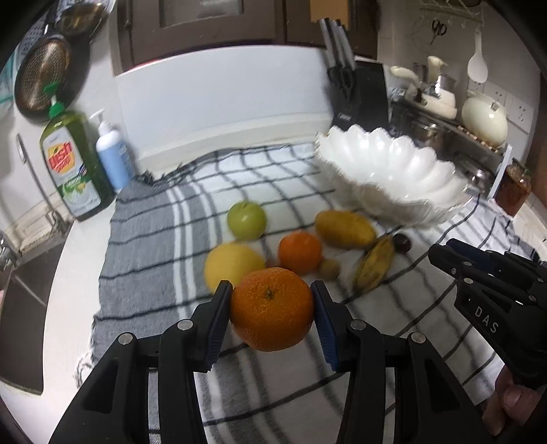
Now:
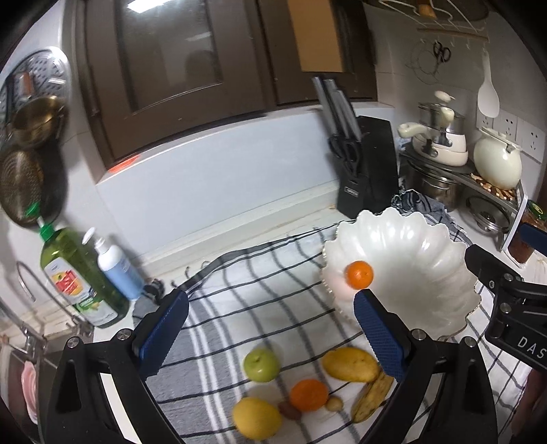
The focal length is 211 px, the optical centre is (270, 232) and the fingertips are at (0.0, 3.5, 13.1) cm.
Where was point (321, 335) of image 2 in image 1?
[311, 208]
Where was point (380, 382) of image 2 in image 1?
[380, 247]
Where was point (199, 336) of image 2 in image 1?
[182, 210]
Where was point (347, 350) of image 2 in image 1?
[340, 210]
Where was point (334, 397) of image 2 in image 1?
[329, 260]
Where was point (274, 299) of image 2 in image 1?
[265, 181]
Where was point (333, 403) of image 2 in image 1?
[329, 264]
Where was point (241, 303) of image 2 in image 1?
[231, 183]
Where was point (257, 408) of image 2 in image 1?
[237, 249]
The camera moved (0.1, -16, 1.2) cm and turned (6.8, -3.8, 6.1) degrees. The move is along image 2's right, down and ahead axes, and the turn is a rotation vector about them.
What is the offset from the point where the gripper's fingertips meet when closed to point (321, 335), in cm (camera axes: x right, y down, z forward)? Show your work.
In image 1: (311, 208)
Lens distortion: too large to triangulate
Depth ≈ 28.3 cm
Right of the camera ≈ 7.5 cm
Down from the camera ≈ 15.5 cm
From the fingertips = (right, down, depth) - fingertips = (7.5, 15.5, 28.3) - (0.0, 3.5, 13.1) = (7.5, 12.0, 15.2) cm
Would the fingertips close on that exact spot? no
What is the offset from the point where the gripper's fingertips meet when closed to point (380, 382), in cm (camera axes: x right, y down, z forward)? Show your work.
In image 1: (380, 247)
Lens distortion: too large to triangulate
Depth ≈ 18.5 cm
Right of the camera ≈ 13.6 cm
Down from the camera ≈ 18.7 cm
From the fingertips = (right, down, depth) - fingertips = (13.6, 18.7, 18.5) - (0.0, 3.5, 13.1) = (13.6, 15.2, 5.4) cm
Would the fingertips close on that exact spot? no
